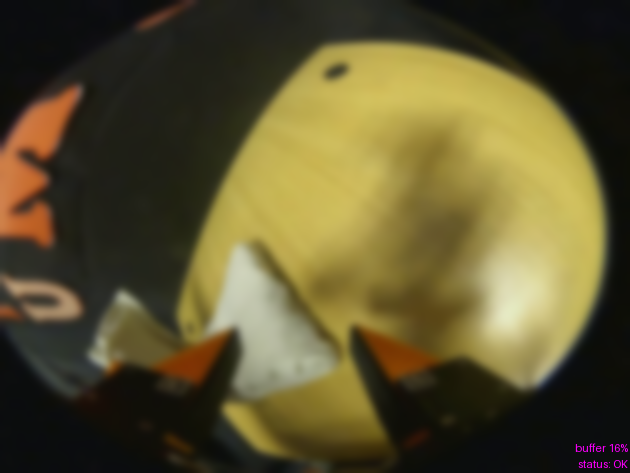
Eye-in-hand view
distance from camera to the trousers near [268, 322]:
22 centimeters
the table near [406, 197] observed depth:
19 centimeters
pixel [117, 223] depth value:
31 centimeters
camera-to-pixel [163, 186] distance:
35 centimeters
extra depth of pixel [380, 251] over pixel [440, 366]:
13 centimeters
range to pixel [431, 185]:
17 centimeters
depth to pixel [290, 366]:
19 centimeters
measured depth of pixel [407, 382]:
6 centimeters
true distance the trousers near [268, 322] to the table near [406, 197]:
22 centimeters
